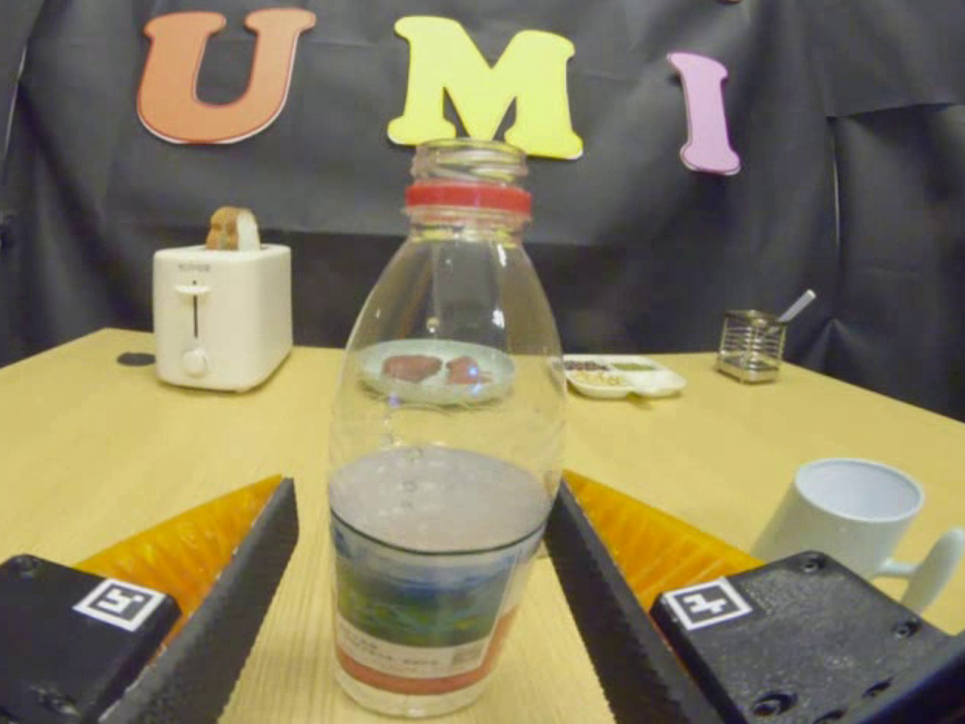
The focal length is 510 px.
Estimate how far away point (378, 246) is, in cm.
80.9
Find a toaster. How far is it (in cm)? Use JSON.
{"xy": [221, 290], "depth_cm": 49.4}
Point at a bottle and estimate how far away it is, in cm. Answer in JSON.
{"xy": [455, 390], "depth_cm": 10.9}
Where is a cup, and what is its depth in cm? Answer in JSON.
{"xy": [750, 331], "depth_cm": 63.7}
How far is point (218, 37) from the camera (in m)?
0.76
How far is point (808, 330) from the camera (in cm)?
93.9
